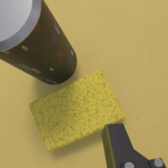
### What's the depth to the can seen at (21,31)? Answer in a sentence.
I'd say 4.4 inches.

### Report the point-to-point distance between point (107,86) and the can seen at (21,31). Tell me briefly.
Roughly 4.6 inches in a straight line.

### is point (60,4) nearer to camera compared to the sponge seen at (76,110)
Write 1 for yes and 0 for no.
0

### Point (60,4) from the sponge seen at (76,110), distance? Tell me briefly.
Close to 5.5 inches.

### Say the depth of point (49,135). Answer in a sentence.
I'd say 8.2 inches.

